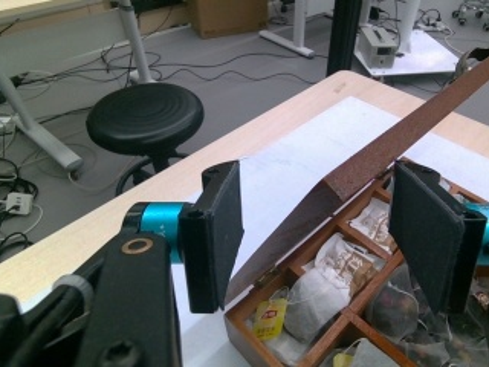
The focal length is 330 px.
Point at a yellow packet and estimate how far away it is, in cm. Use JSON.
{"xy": [269, 311], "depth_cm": 25.2}
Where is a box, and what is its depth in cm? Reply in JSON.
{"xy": [220, 17], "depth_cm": 229.7}
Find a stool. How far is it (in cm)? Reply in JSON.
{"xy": [145, 118], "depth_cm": 89.9}
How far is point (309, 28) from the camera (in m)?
2.525
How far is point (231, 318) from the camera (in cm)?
24.0
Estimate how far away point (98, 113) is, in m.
0.904
